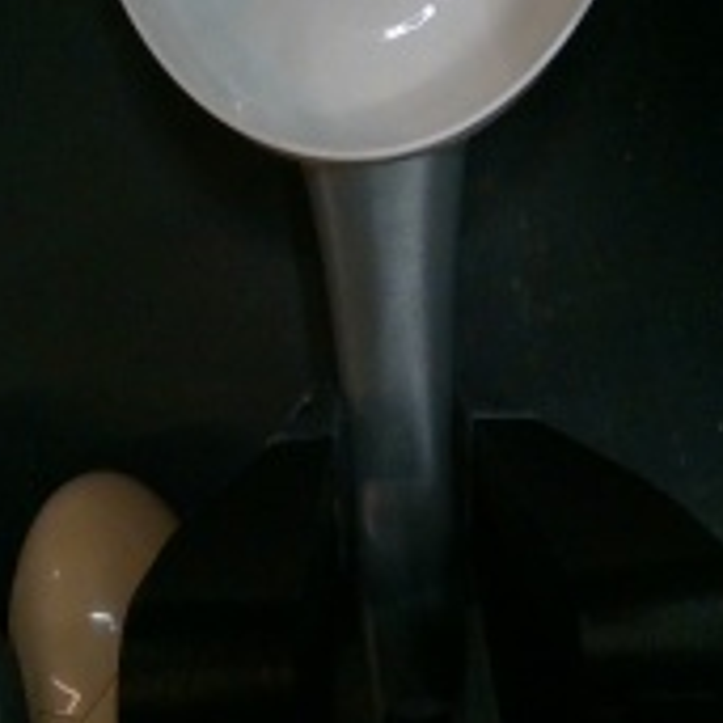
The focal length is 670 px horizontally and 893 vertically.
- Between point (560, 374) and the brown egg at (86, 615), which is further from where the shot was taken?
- Point (560, 374)
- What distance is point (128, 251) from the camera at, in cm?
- 15.7 centimeters
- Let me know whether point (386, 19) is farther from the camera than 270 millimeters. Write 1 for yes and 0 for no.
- 0
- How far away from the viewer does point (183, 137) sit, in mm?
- 158 millimeters
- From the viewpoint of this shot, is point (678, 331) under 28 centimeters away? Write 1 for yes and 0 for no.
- 1
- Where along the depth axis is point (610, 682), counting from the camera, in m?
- 0.071 meters
